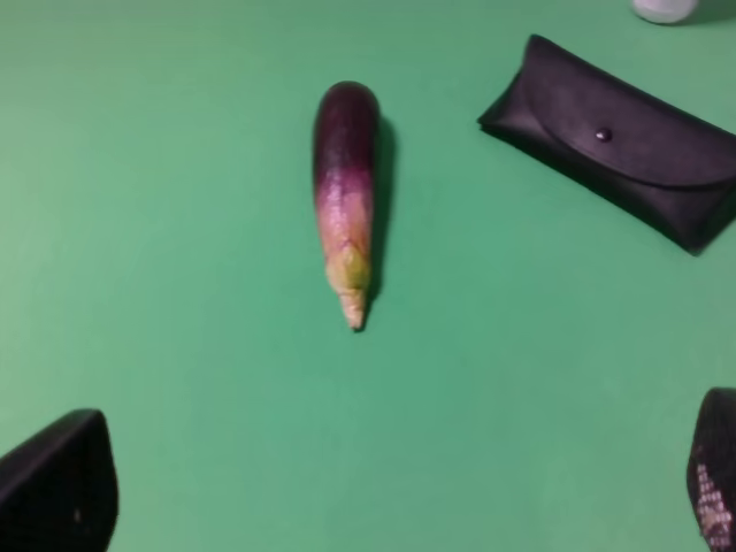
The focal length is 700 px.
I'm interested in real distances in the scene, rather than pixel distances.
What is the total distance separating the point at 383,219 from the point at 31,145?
0.23 metres

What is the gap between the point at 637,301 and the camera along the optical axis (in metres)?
0.38

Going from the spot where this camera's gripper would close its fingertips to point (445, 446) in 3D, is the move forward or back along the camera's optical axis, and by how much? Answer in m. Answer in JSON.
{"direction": "forward", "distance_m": 0.213}

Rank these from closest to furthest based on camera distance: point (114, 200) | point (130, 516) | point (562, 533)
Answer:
point (130, 516)
point (562, 533)
point (114, 200)

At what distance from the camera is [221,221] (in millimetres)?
410

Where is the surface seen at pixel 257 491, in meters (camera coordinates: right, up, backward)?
(-0.054, -0.098, -0.325)

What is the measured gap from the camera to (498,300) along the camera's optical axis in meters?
0.38

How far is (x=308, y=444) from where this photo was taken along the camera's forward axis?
0.34 m

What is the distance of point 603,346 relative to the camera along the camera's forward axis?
366 millimetres

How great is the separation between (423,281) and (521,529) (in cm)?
13.8

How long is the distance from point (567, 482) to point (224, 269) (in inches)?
8.30

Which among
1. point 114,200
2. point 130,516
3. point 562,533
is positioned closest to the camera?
point 130,516

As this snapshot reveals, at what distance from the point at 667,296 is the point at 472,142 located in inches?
5.90

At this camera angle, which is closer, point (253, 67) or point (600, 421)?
point (600, 421)

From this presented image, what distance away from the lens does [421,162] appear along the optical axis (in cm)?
43.4

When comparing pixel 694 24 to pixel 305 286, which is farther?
pixel 694 24

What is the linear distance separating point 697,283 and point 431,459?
0.18 meters

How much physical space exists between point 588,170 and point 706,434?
32.5cm

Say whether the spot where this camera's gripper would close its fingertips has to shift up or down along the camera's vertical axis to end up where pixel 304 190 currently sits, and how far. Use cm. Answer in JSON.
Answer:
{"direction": "up", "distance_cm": 8.5}

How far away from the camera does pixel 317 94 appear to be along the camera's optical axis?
1.528 ft

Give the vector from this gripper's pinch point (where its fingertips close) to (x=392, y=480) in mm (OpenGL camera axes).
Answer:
(5, -64, -204)

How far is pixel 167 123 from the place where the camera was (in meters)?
0.45

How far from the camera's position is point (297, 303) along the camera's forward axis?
14.96 inches

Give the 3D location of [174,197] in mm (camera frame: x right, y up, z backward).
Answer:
(-120, 50, -419)

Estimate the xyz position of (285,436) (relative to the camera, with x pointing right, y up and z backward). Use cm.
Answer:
(-4.3, -7.6, -34.0)

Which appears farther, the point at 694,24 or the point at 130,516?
the point at 694,24

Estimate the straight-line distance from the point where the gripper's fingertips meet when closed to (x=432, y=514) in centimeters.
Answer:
21.1
